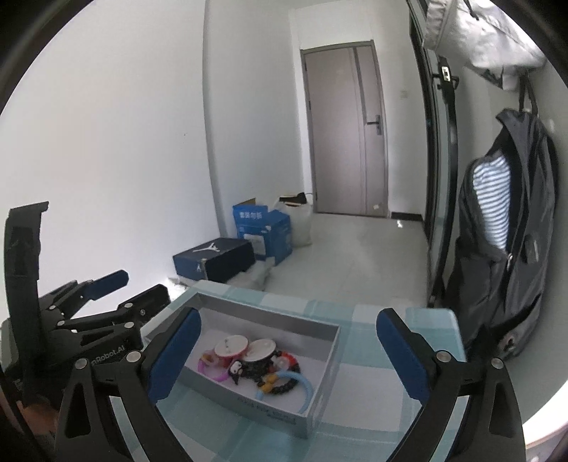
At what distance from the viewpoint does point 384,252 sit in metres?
1.40

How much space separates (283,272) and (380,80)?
2.07m

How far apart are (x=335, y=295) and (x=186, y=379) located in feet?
3.06

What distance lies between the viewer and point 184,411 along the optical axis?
0.16m

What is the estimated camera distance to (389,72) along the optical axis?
1505mm

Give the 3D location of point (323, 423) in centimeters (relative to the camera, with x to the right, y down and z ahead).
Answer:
(3.0, 16.0, 14.9)

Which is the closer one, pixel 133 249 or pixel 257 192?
pixel 133 249

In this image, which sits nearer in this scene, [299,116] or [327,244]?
[327,244]

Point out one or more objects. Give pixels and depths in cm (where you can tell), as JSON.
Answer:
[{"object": "tabletop", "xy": [366, 387], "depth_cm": 17.8}, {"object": "open box", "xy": [321, 402]}, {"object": "black beaded bracelet", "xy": [284, 387]}, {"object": "dark jacket", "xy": [504, 235]}, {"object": "light blue ring", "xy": [302, 386]}, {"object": "pink ring", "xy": [209, 371]}]

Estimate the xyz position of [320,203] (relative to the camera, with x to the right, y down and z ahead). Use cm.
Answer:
(34.9, -48.7, 244.6)

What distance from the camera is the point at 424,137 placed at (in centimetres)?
163.1

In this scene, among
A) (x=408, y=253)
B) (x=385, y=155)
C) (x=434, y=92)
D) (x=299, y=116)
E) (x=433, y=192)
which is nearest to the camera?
(x=434, y=92)

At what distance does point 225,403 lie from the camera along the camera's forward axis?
15.8 centimetres

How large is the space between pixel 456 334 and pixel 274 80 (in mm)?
2161

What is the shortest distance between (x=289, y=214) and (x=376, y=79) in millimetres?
1730

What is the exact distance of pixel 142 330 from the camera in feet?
0.87

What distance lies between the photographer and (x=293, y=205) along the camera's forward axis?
56.51 inches

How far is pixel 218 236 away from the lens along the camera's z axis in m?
1.27
